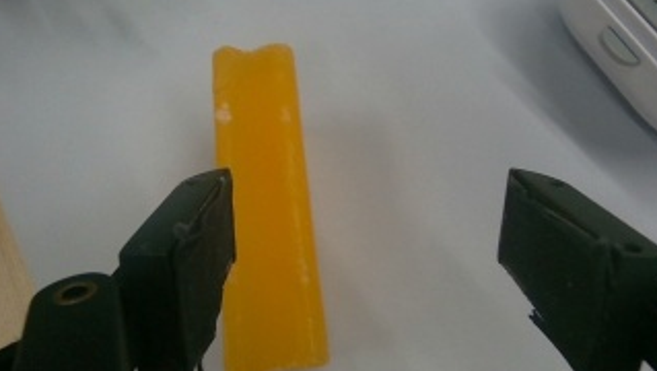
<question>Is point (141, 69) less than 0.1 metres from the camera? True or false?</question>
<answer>False.</answer>
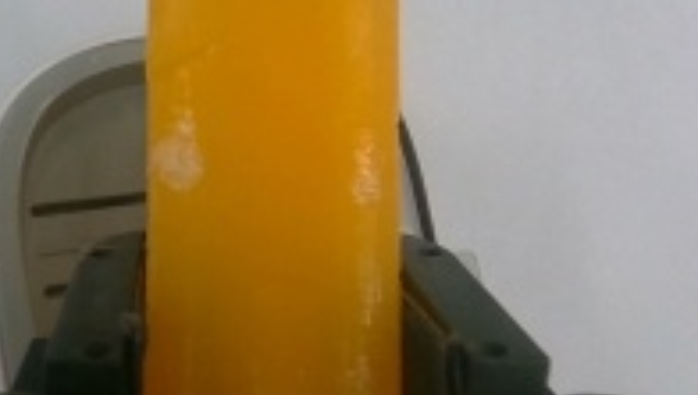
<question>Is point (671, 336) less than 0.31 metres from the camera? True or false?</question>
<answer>True.</answer>
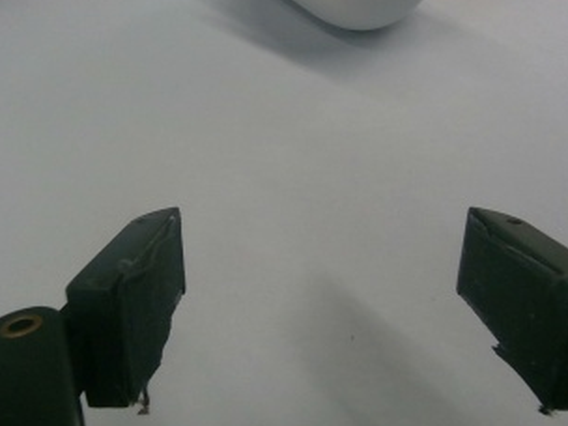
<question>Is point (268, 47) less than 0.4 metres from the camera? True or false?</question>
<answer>True.</answer>
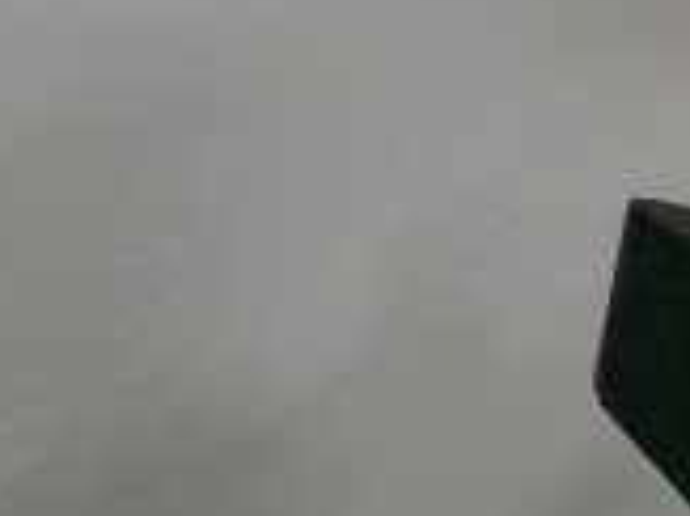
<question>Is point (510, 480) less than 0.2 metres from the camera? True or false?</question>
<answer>True.</answer>
